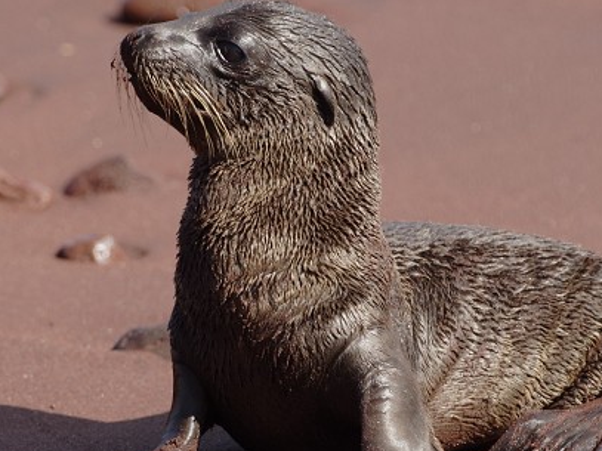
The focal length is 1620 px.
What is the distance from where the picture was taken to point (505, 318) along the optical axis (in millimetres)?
6431

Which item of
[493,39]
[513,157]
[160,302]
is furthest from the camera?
[493,39]

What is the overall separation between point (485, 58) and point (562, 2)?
2.00 meters

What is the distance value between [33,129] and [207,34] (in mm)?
7594

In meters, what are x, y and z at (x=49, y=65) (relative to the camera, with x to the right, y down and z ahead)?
(-2.27, -1.44, 14.66)

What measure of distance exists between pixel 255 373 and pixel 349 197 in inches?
28.4

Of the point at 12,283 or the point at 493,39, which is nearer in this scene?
the point at 12,283

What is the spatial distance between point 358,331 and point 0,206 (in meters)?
5.89

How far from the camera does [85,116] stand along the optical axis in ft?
43.8

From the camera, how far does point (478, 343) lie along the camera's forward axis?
6.35 meters

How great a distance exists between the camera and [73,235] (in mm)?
10566

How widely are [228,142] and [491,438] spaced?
1665 millimetres

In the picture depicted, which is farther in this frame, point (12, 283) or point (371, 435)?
point (12, 283)

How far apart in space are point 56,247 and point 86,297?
125cm

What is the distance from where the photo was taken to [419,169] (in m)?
12.0

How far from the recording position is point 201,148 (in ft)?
19.1

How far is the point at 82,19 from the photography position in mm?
15909

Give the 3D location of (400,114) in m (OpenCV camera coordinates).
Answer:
(0.81, -0.90, 13.18)

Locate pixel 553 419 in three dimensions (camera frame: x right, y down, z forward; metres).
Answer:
(0.96, 0.74, 6.13)

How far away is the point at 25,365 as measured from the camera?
770 centimetres

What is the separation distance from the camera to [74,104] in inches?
536

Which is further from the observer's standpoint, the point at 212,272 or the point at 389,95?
the point at 389,95

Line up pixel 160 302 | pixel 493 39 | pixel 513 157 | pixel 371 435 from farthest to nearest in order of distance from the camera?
pixel 493 39, pixel 513 157, pixel 160 302, pixel 371 435
